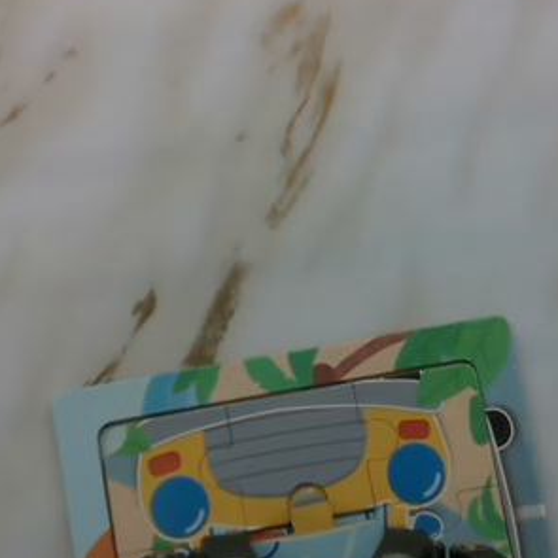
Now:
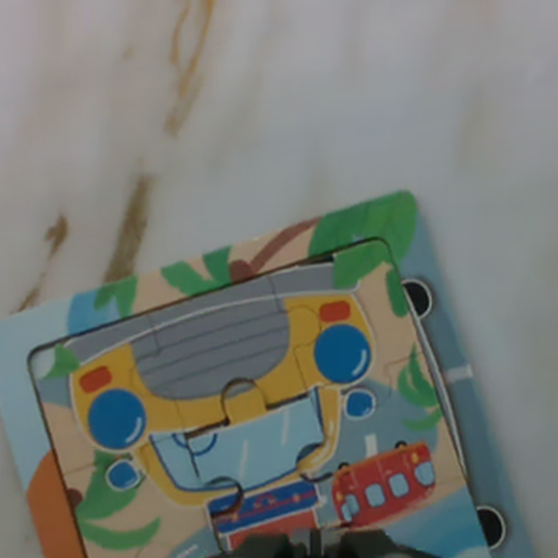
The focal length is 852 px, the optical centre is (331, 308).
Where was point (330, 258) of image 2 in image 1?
[416, 374]
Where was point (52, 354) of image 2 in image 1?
[123, 432]
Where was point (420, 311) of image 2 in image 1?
[500, 441]
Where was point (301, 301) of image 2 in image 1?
[381, 414]
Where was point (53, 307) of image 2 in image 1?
[131, 384]
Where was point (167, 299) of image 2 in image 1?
[246, 393]
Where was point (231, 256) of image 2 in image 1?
[317, 358]
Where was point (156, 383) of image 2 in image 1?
[224, 476]
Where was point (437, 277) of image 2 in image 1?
[522, 409]
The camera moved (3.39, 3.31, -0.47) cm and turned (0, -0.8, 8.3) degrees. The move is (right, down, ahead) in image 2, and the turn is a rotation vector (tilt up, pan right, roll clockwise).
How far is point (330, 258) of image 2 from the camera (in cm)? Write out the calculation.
In image 1: (416, 374)
Lens distortion: small
With the camera's turn undone = (416, 374) rotated by (0, 0.8, -8.3) degrees = (437, 360)
Disparity in x = 437 - 330 = 107 px
Pixels from centre = 437 - 331 = 106 px
Depth = (focal length * move right - pixels from centre * move ahead) / disparity = (852 * 3.39 - 106 * (-0.47)) / 107 = (2888.28 - (-49.82)) / 107 = 2938.1 / 107 = 27.5 cm
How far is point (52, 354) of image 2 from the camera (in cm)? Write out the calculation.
In image 1: (123, 432)
Lens distortion: small
With the camera's turn undone = (123, 432) rotated by (0, 0.8, -8.3) degrees = (156, 459)
Disparity in y = 459 - 354 = 105 px
Pixels from centre = 459 - 308 = 151 px
Depth = (focal length * move down - pixels from centre * move ahead) / disparity = (852 * 3.31 - 151 * (-0.47)) / 105 = (2820.12 - (-70.97)) / 105 = 2891.09 / 105 = 27.5 cm
